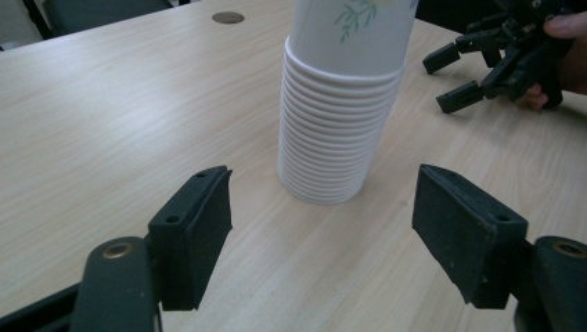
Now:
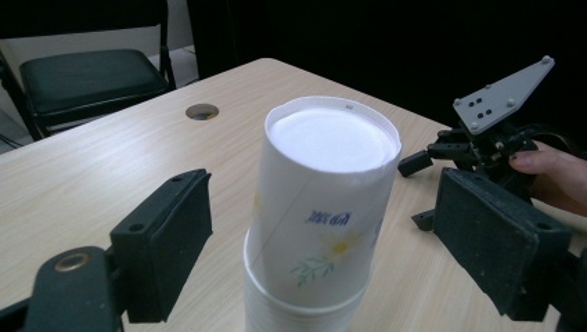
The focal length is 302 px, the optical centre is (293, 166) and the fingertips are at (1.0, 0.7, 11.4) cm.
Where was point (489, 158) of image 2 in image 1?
[521, 30]
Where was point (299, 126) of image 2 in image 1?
out of view
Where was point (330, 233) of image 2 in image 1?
out of view
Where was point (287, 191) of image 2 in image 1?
out of view
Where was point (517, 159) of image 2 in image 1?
[552, 22]
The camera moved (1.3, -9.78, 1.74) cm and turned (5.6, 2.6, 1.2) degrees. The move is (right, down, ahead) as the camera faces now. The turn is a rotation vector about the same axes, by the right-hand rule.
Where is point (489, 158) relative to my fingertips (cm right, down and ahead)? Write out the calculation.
Same point in image 1: (521, 30)
Lens distortion: small
With the camera's turn undone = (521, 30) rotated by (-5.6, -2.6, -1.2) degrees = (490, 63)
Parallax in y = 63 − 158 = -95 px
Pixels from centre = 63 − 166 = -103 px
Depth = (focal length × move down − pixels from centre × move ahead) ÷ parallax = (302 × (-9.78) − (-103) × 1.74) ÷ (-95) = (-2953.56 − (-179.22)) ÷ (-95) = -2774.34 ÷ (-95) = 29.2 cm
Right of the camera ≈ 19.1 cm
Down from the camera ≈ -0.8 cm
Offset = (right, down, depth) − fingertips = (19.1, -0.8, 29.2) − (1.0, 0.7, 11.4) = (18.1, -1.5, 17.8) cm
Is that point where the fingertips would close? no
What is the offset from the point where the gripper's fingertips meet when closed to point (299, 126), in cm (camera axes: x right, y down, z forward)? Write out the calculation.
Same point in image 1: out of view, so can't triangulate
Estimated depth ≈ 12.4 cm
Right of the camera = (x − centre x) × depth ÷ focal length = (299 − 293) × 12.4 ÷ 302 = 0.2 cm
Down from the camera = (y − centre y) × depth ÷ focal length = (126 − 166) × 12.4 ÷ 302 = -1.6 cm
Offset = (right, down, depth) − fingertips = (0.2, -1.6, 12.4) − (1.0, 0.7, 11.4) = (-0.8, -2.3, 1.0) cm
Is that point where the fingertips would close? no
